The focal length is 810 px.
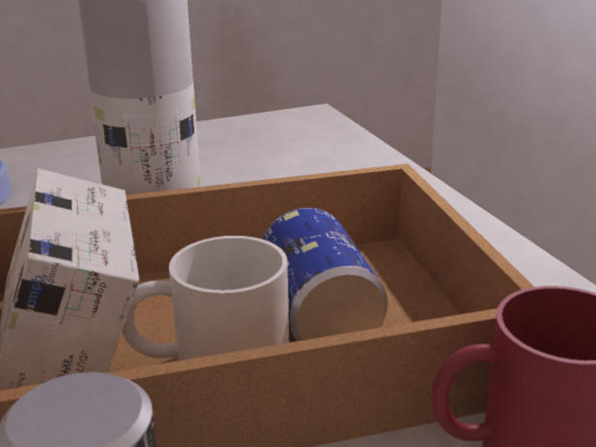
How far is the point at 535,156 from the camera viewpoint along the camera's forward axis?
3.389 ft

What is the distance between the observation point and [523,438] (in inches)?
18.03

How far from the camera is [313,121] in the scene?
1.08 metres

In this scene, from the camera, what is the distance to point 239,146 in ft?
3.29

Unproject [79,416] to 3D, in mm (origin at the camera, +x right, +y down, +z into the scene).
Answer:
(-96, 85, 358)

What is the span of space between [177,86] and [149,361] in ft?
0.76

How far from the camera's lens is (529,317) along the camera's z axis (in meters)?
0.50

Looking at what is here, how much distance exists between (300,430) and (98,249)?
6.94 inches

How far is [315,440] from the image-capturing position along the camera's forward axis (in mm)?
513

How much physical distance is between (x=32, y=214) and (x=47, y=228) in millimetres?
25

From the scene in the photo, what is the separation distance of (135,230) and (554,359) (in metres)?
0.39

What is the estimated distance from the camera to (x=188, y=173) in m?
0.72

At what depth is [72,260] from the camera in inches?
19.90

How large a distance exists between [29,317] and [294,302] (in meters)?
0.17

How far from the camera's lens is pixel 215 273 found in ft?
1.94

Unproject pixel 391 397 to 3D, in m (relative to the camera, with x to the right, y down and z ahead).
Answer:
(0.059, 0.111, 0.514)

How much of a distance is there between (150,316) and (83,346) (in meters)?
0.13

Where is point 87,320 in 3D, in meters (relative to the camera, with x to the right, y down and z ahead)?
(-0.133, 0.061, 0.515)
